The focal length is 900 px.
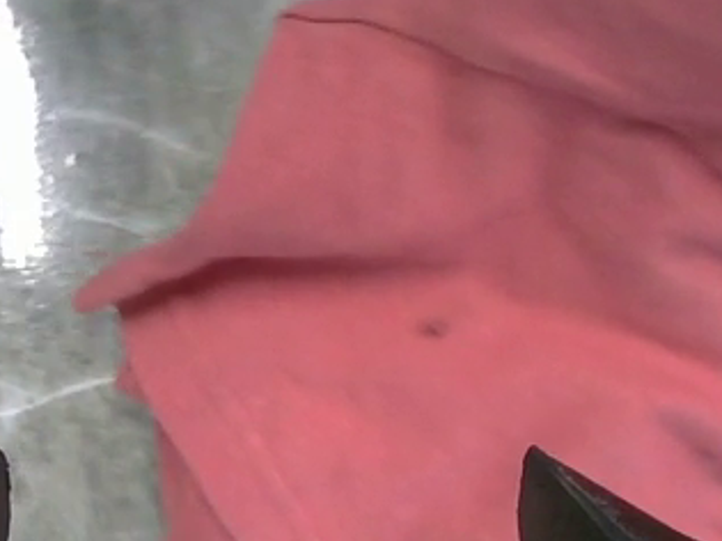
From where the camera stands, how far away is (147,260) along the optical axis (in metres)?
0.21

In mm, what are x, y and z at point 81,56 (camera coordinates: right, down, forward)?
(-82, -63, 266)

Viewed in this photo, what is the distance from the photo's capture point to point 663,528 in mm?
109

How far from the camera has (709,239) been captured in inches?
7.78

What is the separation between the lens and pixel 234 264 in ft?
0.70

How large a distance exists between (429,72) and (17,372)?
149mm

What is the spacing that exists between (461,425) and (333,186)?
0.217 feet

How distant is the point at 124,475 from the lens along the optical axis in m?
0.26

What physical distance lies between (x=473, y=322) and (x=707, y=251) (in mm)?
54

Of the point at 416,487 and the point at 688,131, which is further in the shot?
the point at 416,487

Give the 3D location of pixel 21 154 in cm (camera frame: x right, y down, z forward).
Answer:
(-9.9, -3.4, 26.1)

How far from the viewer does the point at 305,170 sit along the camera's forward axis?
0.632 feet

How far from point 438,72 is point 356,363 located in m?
0.07

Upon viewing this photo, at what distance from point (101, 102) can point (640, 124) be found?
155 millimetres

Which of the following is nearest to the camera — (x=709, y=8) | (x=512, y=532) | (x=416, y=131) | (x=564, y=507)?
(x=564, y=507)

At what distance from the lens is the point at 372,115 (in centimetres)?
19.3

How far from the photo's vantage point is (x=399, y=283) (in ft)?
0.72

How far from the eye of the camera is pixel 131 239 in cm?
26.3

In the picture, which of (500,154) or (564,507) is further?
(500,154)

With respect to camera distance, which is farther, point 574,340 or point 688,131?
point 574,340

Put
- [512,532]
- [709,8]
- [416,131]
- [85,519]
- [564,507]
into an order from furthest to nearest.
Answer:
[85,519] > [512,532] > [416,131] > [709,8] > [564,507]

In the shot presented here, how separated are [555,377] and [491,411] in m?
0.02

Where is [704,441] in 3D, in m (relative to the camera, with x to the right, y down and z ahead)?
(0.081, 0.041, 0.215)
